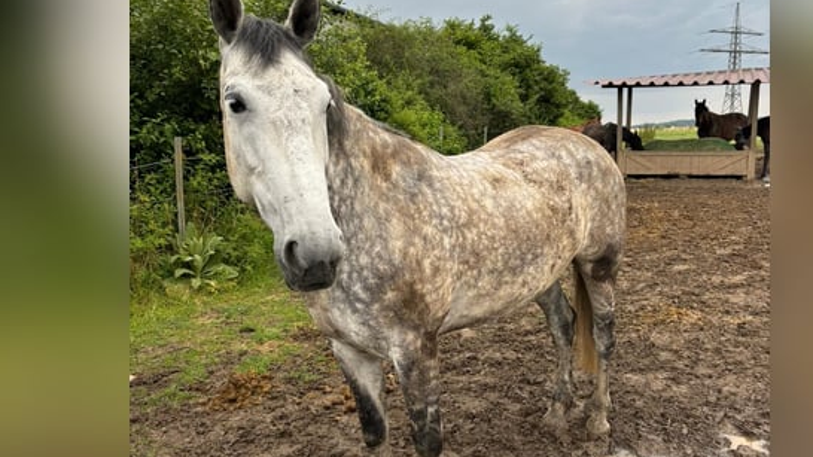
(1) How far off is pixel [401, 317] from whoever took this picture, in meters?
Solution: I'd estimate 2.46 meters.
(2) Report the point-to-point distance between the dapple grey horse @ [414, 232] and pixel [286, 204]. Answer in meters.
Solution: Close to 0.67 meters.
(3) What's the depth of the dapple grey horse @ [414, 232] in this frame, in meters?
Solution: 2.49 meters.
